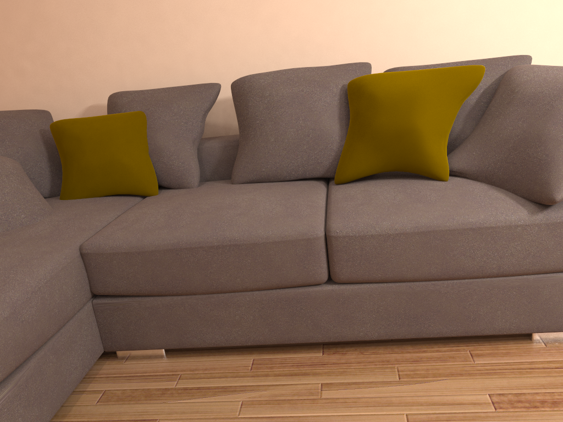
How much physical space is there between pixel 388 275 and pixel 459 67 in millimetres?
1028

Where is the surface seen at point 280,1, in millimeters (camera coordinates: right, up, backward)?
(-5, 1266, -2942)

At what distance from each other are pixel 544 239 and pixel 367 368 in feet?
2.62

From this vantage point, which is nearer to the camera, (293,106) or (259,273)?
(259,273)

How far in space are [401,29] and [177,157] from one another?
5.03 feet

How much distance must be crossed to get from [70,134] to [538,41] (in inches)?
107

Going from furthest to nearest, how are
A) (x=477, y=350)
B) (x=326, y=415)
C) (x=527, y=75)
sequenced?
(x=527, y=75), (x=477, y=350), (x=326, y=415)

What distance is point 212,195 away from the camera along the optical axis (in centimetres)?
234

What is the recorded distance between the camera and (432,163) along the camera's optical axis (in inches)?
83.0

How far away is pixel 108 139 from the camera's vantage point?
2613mm

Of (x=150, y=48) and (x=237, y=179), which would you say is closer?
(x=237, y=179)

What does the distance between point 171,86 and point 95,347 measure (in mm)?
1786

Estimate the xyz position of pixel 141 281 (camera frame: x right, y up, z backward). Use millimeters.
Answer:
(-566, -282, -1965)

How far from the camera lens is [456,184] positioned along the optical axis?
204 centimetres

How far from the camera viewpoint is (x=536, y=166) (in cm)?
179

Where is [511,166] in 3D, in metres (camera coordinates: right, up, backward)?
(0.90, 0.17, -1.90)

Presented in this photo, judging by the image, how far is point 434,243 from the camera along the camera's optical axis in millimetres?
1786

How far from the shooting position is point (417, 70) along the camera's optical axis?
7.65 ft

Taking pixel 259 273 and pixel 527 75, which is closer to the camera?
pixel 259 273

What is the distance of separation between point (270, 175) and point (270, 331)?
861 millimetres

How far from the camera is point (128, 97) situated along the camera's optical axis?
2.88 m

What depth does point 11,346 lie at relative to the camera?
60.4 inches

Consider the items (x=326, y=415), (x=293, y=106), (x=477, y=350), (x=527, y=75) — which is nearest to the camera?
(x=326, y=415)
